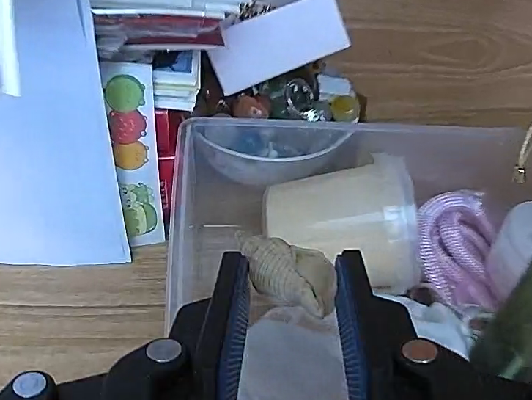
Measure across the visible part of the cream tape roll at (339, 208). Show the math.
Actual size ≈ 6.7 cm
Edges: (264, 232), (416, 221)
Apparent size = √((416 - 264)² + (232 - 221)²) = 152 px
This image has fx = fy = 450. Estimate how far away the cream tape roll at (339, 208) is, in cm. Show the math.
Depth = focal length · actual size / apparent size = 450 · 6.7 / 152 = 19.8 cm
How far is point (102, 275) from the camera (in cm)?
21.9
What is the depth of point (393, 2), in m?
0.308
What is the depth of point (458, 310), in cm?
18.1
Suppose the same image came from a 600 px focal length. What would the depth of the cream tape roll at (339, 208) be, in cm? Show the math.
Depth = focal length · actual size / apparent size = 600 · 6.7 / 152 = 26.4 cm
